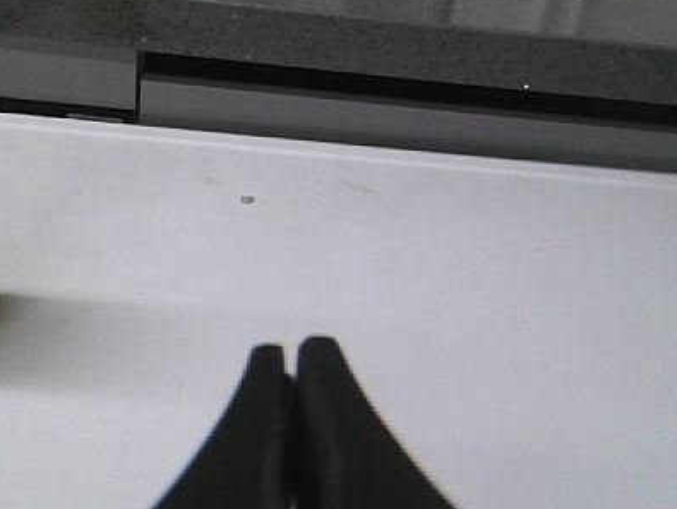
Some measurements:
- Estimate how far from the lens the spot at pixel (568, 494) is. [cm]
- Approximately 34.6 centimetres.
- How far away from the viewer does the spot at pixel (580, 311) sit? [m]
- Approximately 0.454 metres.
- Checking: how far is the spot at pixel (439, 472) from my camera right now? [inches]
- Approximately 13.6 inches.
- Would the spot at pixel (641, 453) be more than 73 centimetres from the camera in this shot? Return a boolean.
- False
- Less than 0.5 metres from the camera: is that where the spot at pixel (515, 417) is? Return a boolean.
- True
